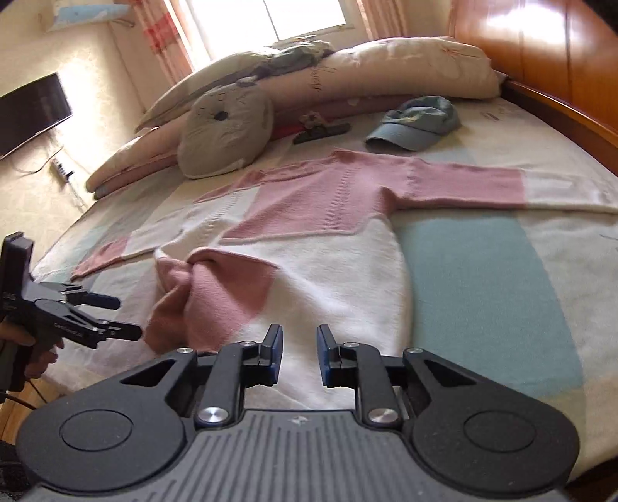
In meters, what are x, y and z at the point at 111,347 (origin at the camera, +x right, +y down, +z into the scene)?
(-0.277, 0.121, 0.350)

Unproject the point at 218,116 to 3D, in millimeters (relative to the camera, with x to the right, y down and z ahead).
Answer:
(-249, -464, 788)

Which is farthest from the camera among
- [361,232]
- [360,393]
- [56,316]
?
[361,232]

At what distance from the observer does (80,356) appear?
0.357m

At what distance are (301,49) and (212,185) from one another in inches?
21.27

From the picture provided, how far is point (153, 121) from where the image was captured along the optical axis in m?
1.039

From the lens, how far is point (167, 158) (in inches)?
41.74

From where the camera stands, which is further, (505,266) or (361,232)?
(361,232)

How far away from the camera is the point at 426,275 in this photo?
0.900 feet

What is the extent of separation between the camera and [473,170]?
15.26 inches

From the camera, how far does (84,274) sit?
0.571 metres

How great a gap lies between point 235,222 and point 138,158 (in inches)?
37.08

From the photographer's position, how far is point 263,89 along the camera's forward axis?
0.746 meters

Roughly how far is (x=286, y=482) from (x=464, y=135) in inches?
26.30

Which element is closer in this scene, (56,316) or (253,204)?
(56,316)

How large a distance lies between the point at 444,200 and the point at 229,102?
710mm

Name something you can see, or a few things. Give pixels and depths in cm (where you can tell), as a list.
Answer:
- television (31, 112)
- sweater (328, 193): 45.1 cm
- white hem (348, 309): 27.1 cm

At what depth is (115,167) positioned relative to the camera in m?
1.131
